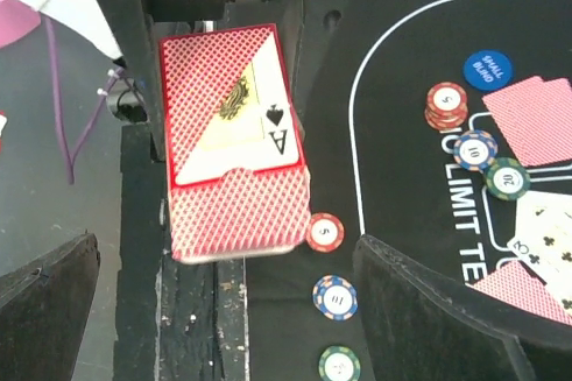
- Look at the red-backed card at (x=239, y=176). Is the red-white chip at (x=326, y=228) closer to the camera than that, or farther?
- farther
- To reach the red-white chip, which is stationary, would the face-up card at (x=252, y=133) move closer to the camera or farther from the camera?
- farther
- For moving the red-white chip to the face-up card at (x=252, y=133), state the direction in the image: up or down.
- up
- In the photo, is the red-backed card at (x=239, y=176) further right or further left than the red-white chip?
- left
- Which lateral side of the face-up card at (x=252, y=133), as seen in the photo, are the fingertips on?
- left
